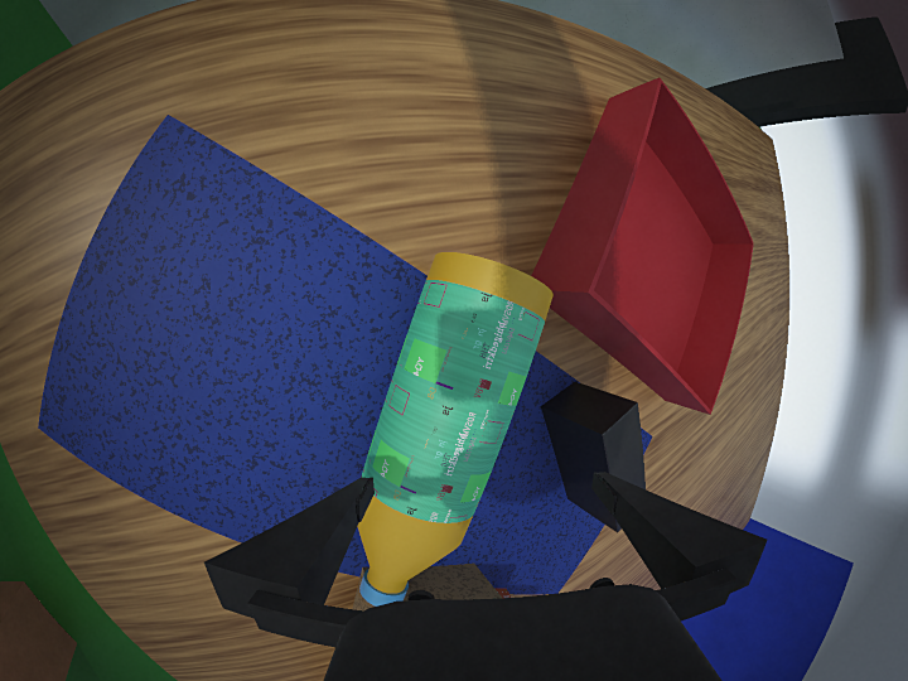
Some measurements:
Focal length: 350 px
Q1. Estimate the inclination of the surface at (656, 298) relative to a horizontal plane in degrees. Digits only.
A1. 0

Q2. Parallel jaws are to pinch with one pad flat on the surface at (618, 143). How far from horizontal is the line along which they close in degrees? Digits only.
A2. 0

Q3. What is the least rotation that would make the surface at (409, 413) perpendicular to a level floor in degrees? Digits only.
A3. 32

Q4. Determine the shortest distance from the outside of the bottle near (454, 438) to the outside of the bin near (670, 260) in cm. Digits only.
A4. 1.6

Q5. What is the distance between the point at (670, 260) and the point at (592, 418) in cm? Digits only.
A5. 21.0

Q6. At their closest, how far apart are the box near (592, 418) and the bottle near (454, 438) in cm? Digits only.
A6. 6.0

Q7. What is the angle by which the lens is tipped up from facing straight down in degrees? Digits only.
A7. 26

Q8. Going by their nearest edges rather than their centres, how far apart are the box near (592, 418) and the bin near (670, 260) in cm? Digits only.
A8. 3.7

